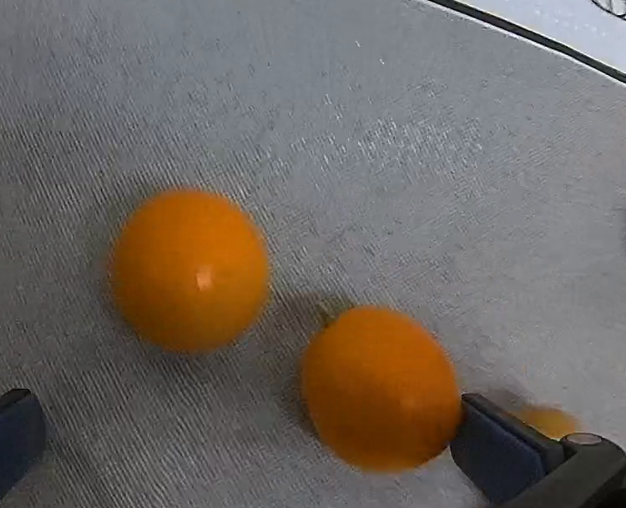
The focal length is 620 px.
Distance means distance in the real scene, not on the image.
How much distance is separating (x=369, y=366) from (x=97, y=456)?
70mm

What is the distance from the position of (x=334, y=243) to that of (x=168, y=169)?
5.0cm

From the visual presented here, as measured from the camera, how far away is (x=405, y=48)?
0.643ft

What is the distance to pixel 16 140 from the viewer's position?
0.16 m

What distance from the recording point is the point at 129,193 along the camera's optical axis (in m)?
0.16

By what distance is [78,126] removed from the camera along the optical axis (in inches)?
6.46

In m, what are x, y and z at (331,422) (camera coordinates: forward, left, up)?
(0.143, -0.005, -0.040)

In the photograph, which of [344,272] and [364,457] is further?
[344,272]

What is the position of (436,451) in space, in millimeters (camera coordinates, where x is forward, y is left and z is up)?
(142, -30, -47)

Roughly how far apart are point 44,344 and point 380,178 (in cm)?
10.4

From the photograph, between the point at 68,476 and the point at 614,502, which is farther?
the point at 68,476

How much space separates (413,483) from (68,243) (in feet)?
0.36

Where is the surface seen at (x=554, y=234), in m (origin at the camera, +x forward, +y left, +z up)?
(0.188, -0.077, 0.006)

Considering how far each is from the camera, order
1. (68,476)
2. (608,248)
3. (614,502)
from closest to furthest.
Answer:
(614,502) → (68,476) → (608,248)

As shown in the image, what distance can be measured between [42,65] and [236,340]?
100 millimetres

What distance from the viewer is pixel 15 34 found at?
0.549 feet

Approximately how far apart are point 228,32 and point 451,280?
0.10 metres

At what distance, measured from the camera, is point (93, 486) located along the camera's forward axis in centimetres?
13.9

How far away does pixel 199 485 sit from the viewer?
0.475 feet

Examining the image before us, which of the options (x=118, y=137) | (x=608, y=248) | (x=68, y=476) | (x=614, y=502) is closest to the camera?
(x=614, y=502)

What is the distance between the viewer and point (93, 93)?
0.17 m

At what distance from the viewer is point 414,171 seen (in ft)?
0.60

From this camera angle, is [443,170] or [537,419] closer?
[537,419]
